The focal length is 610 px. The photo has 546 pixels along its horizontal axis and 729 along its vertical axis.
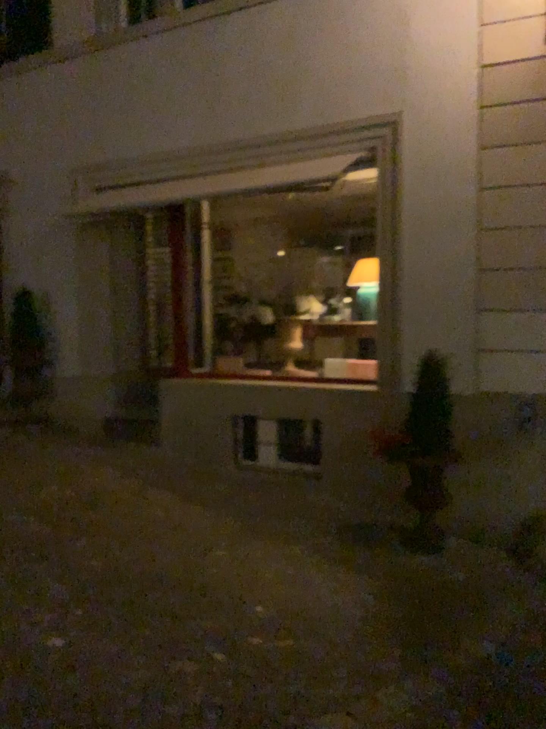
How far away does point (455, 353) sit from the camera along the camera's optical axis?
15.6 ft

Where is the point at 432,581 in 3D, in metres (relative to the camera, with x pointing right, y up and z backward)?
(1.08, -1.51, -4.15)

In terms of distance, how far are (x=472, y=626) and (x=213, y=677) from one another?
163 cm

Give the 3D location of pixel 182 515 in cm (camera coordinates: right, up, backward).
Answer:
(-70, -123, -475)

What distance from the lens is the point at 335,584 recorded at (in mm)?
3912

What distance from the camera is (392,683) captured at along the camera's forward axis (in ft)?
9.78

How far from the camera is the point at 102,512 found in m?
4.70

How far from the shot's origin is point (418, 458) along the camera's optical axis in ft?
15.0

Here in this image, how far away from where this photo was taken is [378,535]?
475 cm

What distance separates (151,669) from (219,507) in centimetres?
212

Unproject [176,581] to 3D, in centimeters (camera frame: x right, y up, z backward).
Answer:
(-58, -136, -372)

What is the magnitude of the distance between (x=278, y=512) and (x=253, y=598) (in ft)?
4.57

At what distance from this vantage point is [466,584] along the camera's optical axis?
4172 mm

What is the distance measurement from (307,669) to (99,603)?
3.96ft

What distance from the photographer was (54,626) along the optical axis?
10.4 ft

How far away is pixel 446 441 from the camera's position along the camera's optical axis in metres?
4.57
